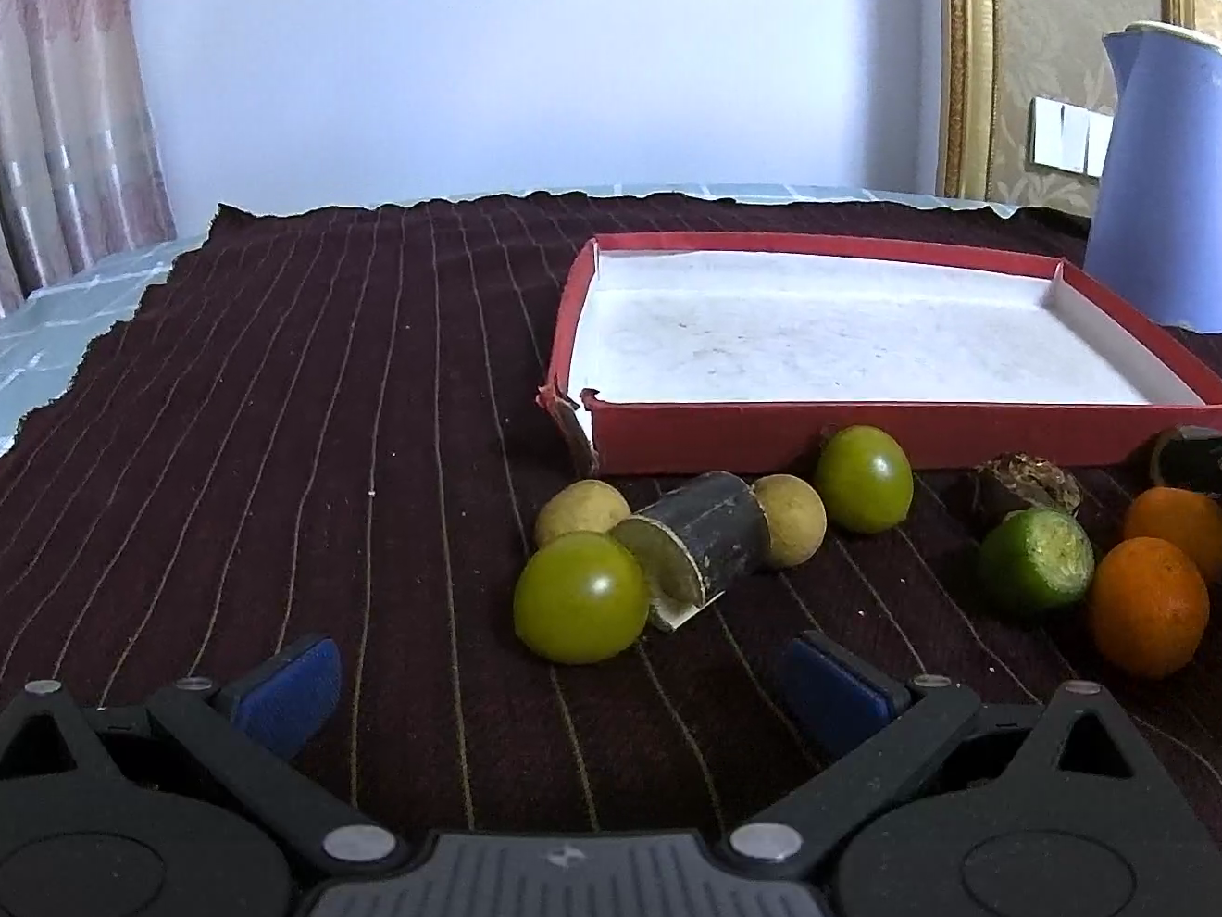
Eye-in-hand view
Operator: Would you say the green fruit located at (x=579, y=594) is wider than 0.01 metres?
[A] No [B] Yes
Robot: B
Operator: quick one: does the small yellow fruit located at (x=794, y=510) move right or left to get to the green fruit located at (x=579, y=594)?
[A] left [B] right
Robot: A
